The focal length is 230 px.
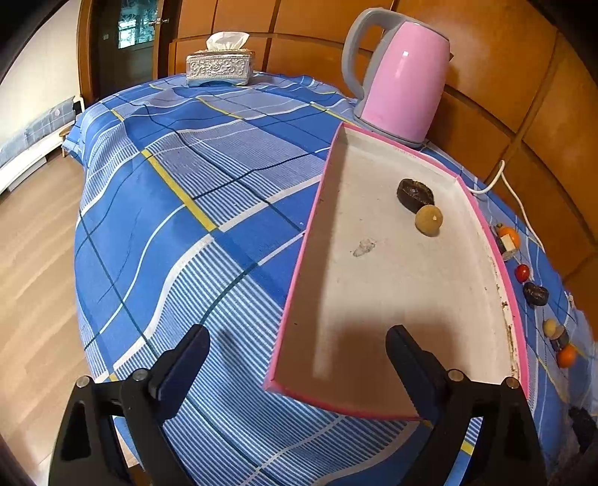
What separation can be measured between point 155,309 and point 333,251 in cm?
13.7

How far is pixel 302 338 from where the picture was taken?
11.5 centimetres

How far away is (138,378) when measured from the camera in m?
0.060

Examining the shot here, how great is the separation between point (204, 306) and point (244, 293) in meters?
0.026

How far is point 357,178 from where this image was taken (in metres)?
0.222

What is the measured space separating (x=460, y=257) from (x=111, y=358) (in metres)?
0.326

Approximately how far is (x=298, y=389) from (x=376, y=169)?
244 mm

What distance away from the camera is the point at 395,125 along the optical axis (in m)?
0.309

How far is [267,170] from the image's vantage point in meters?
0.203

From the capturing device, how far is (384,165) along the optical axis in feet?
0.859

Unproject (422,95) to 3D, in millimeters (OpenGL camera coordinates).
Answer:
(201, 266, -257)

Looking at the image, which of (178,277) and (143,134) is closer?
(178,277)

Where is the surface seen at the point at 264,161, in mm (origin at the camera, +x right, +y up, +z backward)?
(-33, 99, -213)

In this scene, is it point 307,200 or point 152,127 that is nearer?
point 307,200

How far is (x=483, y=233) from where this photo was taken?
0.189 m

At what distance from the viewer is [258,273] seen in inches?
5.28

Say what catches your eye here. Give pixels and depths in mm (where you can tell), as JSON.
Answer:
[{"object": "pink-rimmed tray", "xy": [374, 325], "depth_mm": 128}, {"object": "pink kettle", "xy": [402, 71]}, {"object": "tissue box", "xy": [221, 67]}, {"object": "tan round fruit", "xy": [429, 221], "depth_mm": 178}, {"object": "dark fruit", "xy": [415, 191], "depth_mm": 196}]

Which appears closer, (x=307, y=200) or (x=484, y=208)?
(x=307, y=200)
